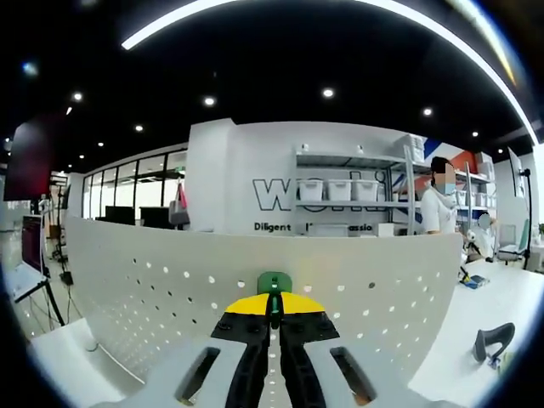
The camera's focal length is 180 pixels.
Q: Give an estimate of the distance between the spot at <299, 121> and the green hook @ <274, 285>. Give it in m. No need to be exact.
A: Around 2.9 metres
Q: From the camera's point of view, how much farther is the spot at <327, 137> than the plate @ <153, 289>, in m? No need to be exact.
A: Around 2.4 metres
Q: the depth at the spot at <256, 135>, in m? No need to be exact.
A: Around 2.6 metres
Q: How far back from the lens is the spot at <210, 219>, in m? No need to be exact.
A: Around 2.4 metres
